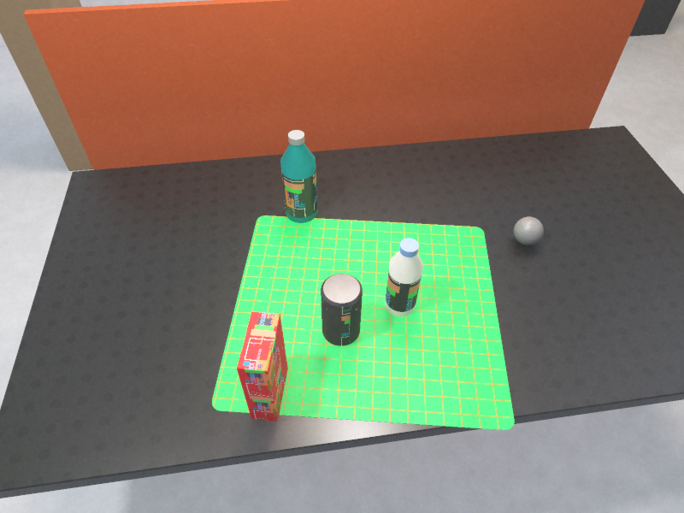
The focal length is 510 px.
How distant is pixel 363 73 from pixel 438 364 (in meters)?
0.747

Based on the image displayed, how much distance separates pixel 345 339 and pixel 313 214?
317 mm

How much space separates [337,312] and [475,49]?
2.657ft

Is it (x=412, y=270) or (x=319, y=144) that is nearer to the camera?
(x=412, y=270)

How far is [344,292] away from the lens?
802mm

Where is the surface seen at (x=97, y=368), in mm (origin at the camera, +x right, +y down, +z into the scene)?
(-403, 184, 849)

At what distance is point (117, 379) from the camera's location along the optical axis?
2.743 ft

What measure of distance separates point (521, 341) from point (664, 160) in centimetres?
183.1

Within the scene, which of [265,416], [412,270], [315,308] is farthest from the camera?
[315,308]

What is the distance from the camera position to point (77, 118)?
4.031ft

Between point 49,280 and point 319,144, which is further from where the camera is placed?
point 319,144

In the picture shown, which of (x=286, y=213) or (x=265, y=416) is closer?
(x=265, y=416)

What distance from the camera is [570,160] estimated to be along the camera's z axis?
1.222 metres

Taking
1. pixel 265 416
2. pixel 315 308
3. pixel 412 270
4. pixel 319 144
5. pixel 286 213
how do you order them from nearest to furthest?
pixel 265 416
pixel 412 270
pixel 315 308
pixel 286 213
pixel 319 144

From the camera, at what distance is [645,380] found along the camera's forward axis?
844 millimetres

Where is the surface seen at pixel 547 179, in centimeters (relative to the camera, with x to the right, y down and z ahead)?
(46.9, -17.5, 117.4)

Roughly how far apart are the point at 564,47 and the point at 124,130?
3.645ft

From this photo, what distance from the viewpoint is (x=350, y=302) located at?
79.2 centimetres

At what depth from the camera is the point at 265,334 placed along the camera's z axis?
70.8 centimetres

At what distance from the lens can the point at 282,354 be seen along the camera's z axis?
78.2 centimetres

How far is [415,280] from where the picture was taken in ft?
2.778

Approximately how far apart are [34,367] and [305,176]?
56.8 cm

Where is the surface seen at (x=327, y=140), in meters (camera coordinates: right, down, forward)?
(-0.038, -0.312, 1.384)
